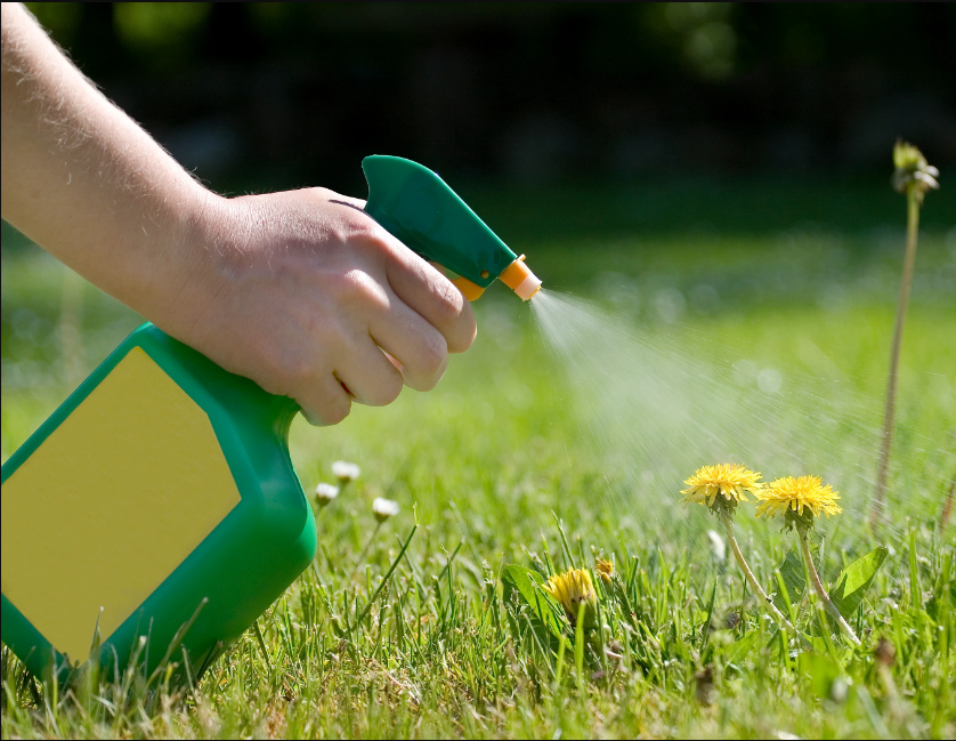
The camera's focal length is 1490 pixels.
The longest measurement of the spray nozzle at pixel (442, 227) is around 10.0 centimeters.
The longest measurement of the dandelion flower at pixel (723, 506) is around 8.1 centimeters.
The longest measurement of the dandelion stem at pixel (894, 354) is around 17.7 centimeters.
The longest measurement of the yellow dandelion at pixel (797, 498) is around 3.5 centimeters.
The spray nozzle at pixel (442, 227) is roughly 3.1 centimeters across.
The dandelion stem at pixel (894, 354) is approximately 0.5 centimeters in width.
